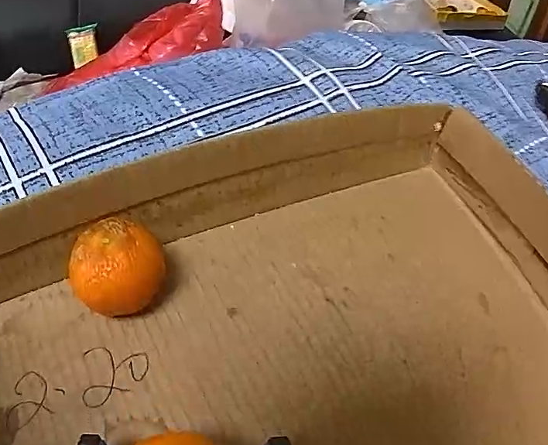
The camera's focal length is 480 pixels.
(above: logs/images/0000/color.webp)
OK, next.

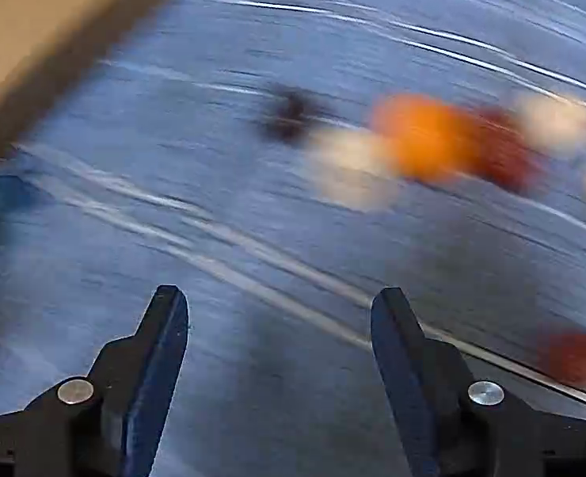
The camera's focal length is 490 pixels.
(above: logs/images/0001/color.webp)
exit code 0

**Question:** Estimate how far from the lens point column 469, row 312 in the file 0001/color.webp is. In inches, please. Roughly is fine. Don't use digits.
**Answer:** seven inches

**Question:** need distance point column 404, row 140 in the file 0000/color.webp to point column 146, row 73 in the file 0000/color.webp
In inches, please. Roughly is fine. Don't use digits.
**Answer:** five inches

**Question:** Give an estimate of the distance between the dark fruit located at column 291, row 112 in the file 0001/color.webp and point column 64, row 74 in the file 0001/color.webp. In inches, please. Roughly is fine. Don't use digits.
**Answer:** five inches

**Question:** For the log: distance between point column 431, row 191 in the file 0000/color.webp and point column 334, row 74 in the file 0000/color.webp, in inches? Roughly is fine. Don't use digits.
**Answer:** three inches

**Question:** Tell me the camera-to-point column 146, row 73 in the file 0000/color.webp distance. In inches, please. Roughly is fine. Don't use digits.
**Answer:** ten inches

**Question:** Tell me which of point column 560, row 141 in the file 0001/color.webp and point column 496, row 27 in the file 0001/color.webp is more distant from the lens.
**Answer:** point column 496, row 27 in the file 0001/color.webp

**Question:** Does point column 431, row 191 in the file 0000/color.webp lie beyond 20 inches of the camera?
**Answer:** no

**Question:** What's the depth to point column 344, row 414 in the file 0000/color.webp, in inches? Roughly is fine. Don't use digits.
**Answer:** six inches

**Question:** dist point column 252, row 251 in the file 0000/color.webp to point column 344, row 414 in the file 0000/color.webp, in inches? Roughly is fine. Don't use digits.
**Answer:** three inches

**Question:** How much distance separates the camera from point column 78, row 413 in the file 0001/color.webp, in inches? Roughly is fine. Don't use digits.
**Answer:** three inches

